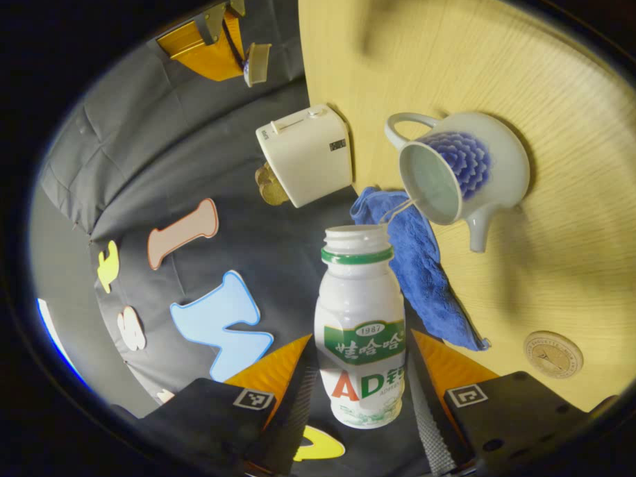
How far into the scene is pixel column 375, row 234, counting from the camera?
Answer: ~4.1 inches
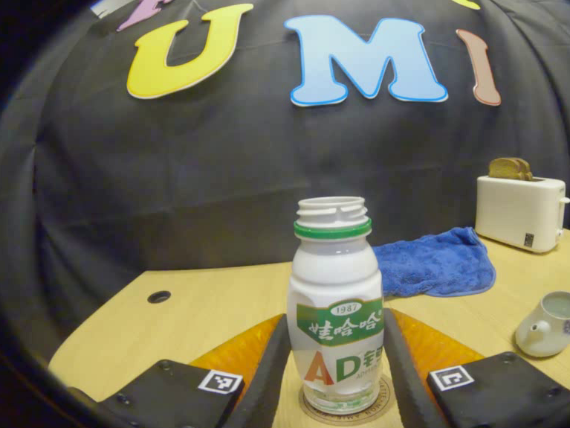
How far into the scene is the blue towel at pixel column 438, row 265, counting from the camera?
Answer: ~13.4 inches
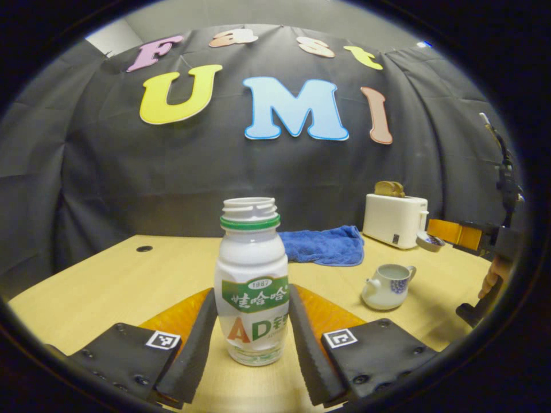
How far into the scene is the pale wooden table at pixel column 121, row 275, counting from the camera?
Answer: ~10.8 inches
